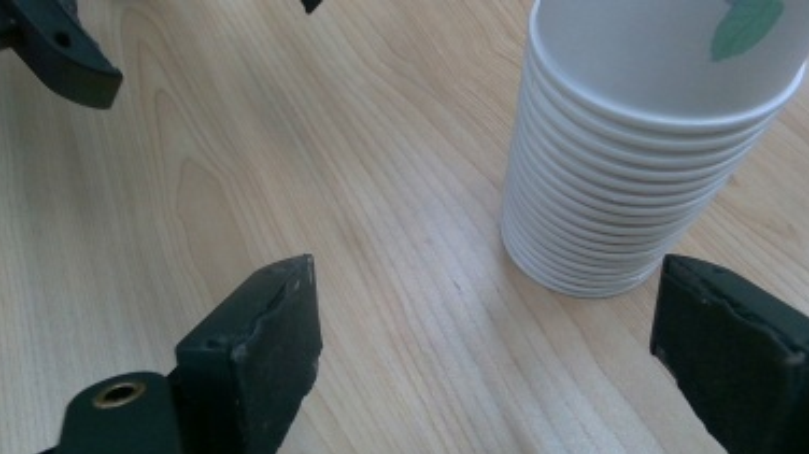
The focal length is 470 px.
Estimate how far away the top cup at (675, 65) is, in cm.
10.7
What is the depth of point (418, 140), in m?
0.236
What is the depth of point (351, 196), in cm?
21.9
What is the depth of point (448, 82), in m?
0.257
